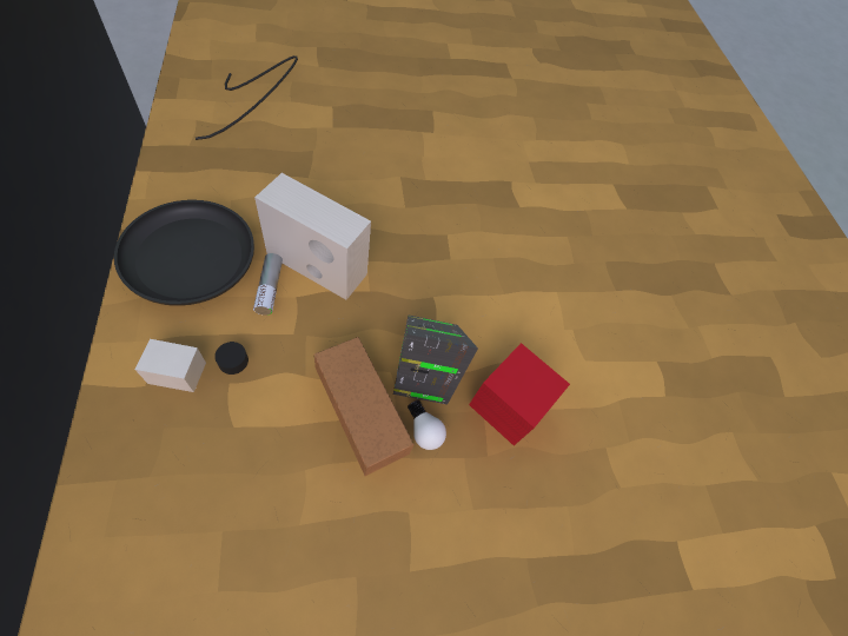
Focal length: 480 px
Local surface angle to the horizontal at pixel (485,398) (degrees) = 90
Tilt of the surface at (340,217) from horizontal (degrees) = 0
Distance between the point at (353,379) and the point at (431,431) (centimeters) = 8
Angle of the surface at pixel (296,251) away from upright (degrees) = 0
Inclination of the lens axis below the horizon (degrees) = 59
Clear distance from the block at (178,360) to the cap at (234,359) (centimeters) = 1
